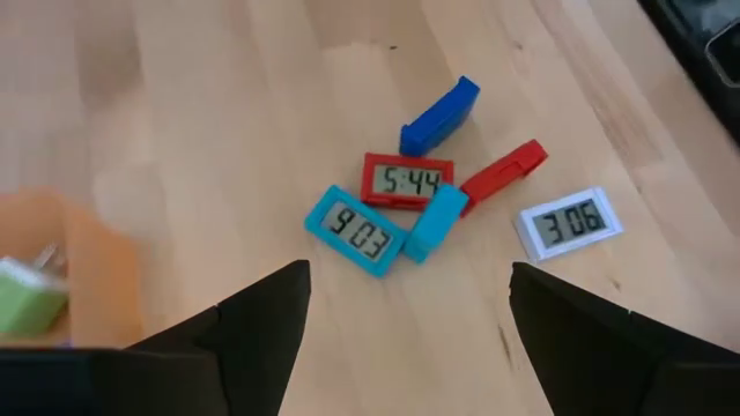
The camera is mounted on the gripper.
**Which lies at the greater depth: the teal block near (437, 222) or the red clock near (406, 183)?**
Ranking the teal block near (437, 222) and the red clock near (406, 183) by depth, the farther comes out as the red clock.

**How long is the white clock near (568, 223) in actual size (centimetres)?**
The real-world length of the white clock near (568, 223) comes to approximately 6.4 cm.

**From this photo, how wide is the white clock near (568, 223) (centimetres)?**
The width of the white clock near (568, 223) is 3.6 cm.

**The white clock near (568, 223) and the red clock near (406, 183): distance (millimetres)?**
Between the white clock near (568, 223) and the red clock near (406, 183), the distance is 113 mm.

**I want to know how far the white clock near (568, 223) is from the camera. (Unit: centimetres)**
The range from the camera to the white clock near (568, 223) is 25.3 cm.

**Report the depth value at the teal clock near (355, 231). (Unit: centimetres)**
The estimated depth of the teal clock near (355, 231) from the camera is 24.6 cm.

